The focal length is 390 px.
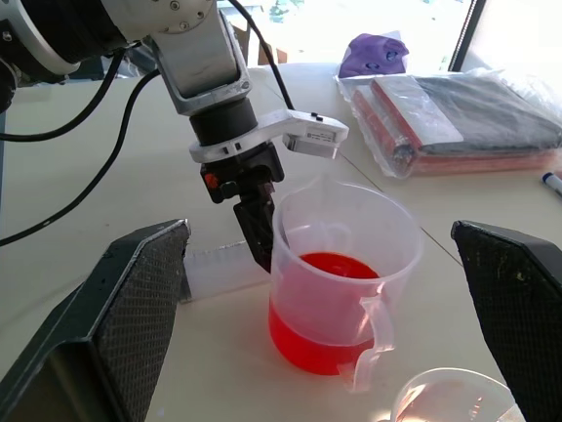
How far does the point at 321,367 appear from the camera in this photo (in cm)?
25.1

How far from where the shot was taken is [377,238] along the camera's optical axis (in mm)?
262

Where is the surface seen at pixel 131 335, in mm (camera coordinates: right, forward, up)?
(-26, 67, -22)

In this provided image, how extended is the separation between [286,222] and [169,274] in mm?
162

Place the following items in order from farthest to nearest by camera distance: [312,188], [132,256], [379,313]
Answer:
[312,188], [379,313], [132,256]

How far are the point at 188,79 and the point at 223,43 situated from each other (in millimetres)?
32

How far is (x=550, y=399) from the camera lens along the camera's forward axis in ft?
0.209

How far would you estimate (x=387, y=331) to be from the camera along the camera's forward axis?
0.199 meters

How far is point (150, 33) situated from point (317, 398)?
0.251 metres

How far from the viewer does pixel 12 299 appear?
0.292 metres

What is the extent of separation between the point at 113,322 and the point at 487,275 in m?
0.077

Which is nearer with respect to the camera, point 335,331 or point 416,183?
point 335,331

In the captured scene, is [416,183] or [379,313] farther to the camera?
[416,183]

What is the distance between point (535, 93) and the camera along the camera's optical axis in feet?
1.826

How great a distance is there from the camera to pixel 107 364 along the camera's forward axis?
2.36 inches

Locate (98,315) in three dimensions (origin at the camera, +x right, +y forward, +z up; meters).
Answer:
(-0.029, 0.060, -0.016)

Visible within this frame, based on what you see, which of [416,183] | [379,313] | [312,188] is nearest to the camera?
[379,313]

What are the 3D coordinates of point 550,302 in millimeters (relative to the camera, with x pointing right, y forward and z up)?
(46, 64, -16)

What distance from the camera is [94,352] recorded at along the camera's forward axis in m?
0.057

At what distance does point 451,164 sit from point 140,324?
0.481m

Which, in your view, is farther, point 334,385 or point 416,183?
point 416,183

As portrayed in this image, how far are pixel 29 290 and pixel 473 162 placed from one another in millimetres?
498

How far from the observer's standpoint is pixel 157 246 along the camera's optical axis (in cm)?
8.0
